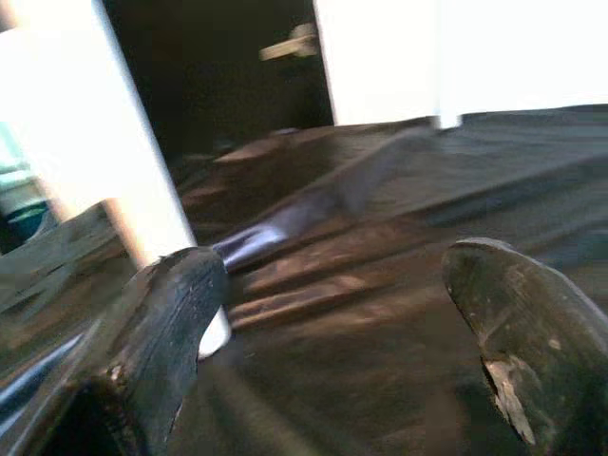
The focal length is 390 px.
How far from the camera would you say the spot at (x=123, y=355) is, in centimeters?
6.1 centimeters
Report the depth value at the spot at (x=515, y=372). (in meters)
0.073 meters
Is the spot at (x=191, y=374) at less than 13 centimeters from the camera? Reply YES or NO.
YES
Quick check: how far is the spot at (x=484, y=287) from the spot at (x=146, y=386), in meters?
0.070 meters
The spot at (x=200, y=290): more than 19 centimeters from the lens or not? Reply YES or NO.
NO
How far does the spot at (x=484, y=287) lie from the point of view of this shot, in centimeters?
8.4 centimeters
